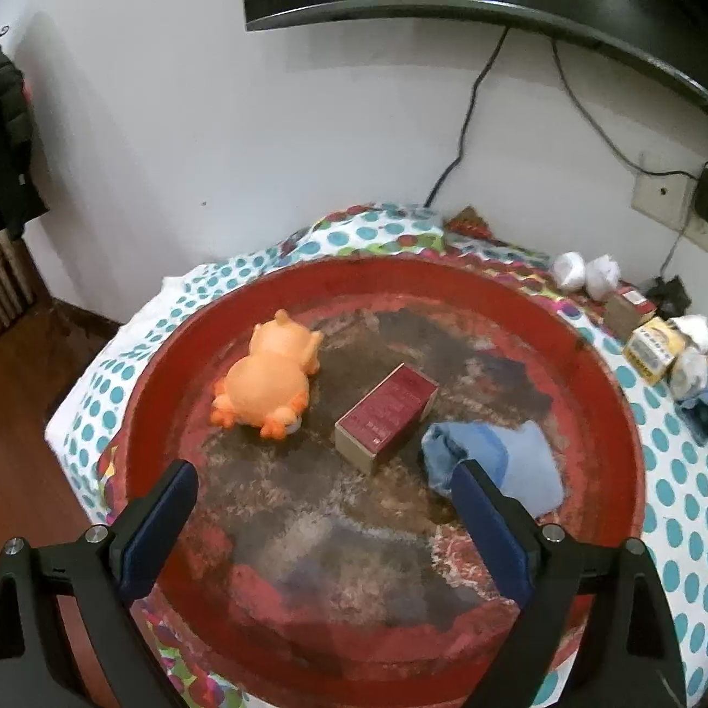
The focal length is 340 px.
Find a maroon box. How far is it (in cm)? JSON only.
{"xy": [369, 433], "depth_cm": 17.1}
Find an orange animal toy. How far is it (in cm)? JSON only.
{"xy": [263, 391], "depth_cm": 18.4}
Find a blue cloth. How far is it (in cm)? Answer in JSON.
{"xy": [517, 461], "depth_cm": 13.6}
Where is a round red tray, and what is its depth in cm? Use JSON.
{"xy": [315, 581], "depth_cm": 14.4}
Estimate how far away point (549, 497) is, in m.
0.140
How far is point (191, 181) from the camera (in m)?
0.580
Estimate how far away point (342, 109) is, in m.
0.376
